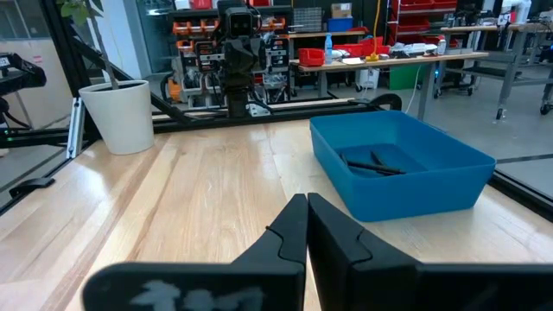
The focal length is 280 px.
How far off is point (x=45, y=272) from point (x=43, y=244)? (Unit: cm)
6.0 cm
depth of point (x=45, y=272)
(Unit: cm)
30.0 cm
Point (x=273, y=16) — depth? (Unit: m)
2.242 m
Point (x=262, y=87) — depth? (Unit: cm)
230.0 cm
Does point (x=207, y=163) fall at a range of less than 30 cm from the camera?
no
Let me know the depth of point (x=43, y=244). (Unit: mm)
343 mm
